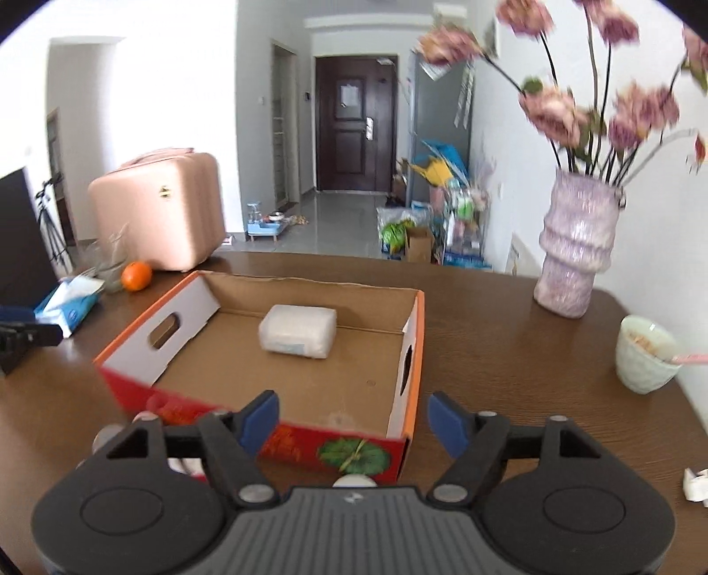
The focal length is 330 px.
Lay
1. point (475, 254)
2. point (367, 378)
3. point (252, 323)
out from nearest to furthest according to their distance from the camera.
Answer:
point (367, 378) → point (252, 323) → point (475, 254)

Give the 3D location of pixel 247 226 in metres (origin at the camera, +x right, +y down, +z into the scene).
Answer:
(-0.987, -0.851, 2.825)

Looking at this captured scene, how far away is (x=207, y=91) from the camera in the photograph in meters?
2.064

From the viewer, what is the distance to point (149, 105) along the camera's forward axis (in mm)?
2133

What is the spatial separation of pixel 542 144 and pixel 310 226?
100.85 inches

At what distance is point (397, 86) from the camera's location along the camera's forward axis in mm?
3584

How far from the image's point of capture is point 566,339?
422 mm

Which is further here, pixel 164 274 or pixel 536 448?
pixel 164 274

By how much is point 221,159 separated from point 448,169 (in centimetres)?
187.5

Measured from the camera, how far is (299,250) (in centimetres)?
271.7

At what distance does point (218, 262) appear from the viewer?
0.631 m

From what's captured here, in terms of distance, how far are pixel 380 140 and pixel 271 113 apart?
175.6 centimetres

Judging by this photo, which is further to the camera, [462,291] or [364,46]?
[364,46]

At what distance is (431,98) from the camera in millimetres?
2293

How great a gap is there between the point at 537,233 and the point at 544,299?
0.761 metres

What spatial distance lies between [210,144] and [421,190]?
1913 mm

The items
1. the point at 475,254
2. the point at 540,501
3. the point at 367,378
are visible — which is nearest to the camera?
the point at 540,501

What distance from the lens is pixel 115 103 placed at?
2.100 metres

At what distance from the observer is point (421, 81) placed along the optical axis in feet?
7.280

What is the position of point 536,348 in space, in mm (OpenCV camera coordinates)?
(249, 40, 404)

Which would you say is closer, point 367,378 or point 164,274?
point 367,378

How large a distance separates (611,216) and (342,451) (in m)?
0.480

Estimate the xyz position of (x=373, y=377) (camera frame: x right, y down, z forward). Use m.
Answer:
(0.020, 0.064, 0.361)
